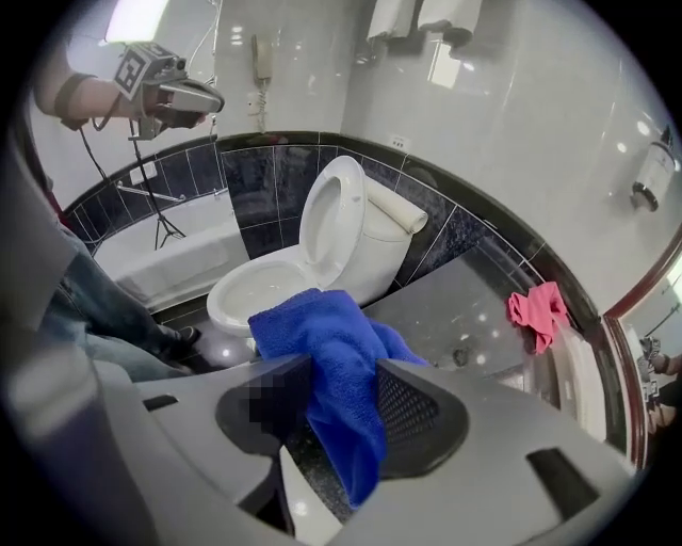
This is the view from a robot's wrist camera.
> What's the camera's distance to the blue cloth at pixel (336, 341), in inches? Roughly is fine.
5
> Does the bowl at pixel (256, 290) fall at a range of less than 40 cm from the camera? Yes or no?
no
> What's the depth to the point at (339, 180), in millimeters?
463
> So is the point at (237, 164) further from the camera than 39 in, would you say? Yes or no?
no
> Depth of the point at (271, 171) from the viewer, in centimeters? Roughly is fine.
66
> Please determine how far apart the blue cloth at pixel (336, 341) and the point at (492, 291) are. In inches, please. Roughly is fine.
11
